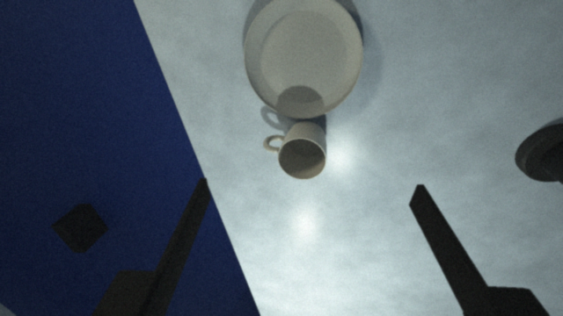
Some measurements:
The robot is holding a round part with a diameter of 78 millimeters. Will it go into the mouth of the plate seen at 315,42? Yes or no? Yes
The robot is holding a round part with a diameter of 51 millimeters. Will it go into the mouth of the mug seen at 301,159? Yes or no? Yes
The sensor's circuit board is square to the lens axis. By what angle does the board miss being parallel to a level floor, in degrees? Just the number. 33
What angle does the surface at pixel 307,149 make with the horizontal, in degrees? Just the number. 0
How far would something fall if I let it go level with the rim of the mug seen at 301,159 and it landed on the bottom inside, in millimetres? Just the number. 64
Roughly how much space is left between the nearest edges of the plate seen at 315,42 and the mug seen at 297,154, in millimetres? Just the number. 10
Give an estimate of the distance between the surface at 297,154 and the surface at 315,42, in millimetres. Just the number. 184
